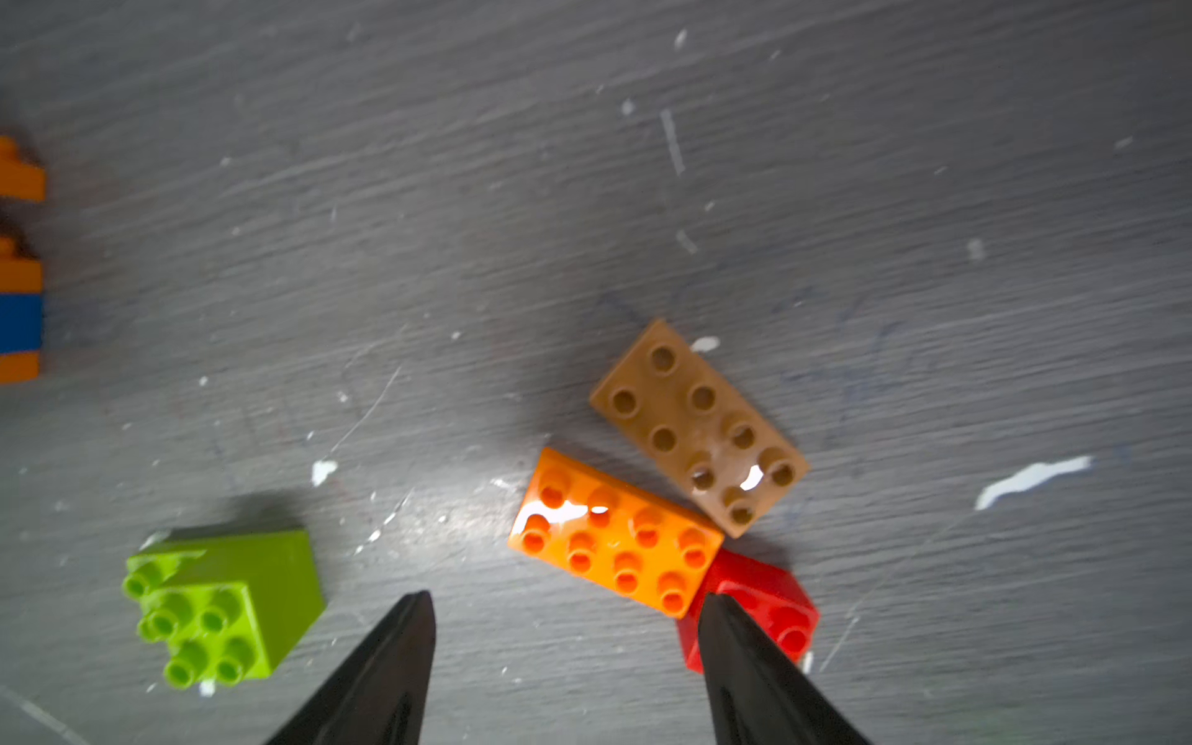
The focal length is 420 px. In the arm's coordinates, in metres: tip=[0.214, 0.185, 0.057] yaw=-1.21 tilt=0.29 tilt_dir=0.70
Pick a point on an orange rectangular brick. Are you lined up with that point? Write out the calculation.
Orange rectangular brick: pixel (593, 526)
Where the gripper would land: (593, 527)
Gap right in the image ≈ 0.000 m
Gap up in the image ≈ 0.001 m
Image right, in the arm's axes = (cos(yaw), sin(yaw)) = (cos(-1.21), sin(-1.21)) = (0.353, -0.936)
Image up, in the arm's axes = (-sin(yaw), cos(yaw)) = (0.936, 0.353)
Move = gap right × image right + gap up × image up = 0.000 × (0.353, -0.936) + 0.001 × (0.936, 0.353) = (0.001, 0.000) m
Goal = tip + move = (0.214, 0.185) + (0.001, 0.000) = (0.215, 0.185) m
Length of the move = √(0.001² + 0.000²) = 0.001 m
Lined up (within 0.02 m)? 0.001 < 0.02, so yes
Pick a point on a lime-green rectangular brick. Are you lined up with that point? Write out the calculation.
Lime-green rectangular brick: pixel (230, 598)
Where the gripper would land: (593, 527)
Gap right in the image ≈ -0.108 m
Gap up in the image ≈ -0.018 m
Image right, in the arm's axes = (cos(yaw), sin(yaw)) = (cos(-1.21), sin(-1.21)) = (0.353, -0.936)
Image up, in the arm's axes = (-sin(yaw), cos(yaw)) = (0.936, 0.353)
Move = gap right × image right + gap up × image up = -0.108 × (0.353, -0.936) + (-0.018) × (0.936, 0.353) = (-0.055, 0.095) m
Goal = tip + move = (0.214, 0.185) + (-0.055, 0.095) = (0.159, 0.280) m
Length of the move = √((-0.055)² + 0.095²) = 0.110 m
Lined up (within 0.02 m)? 0.110 ≥ 0.02, so no
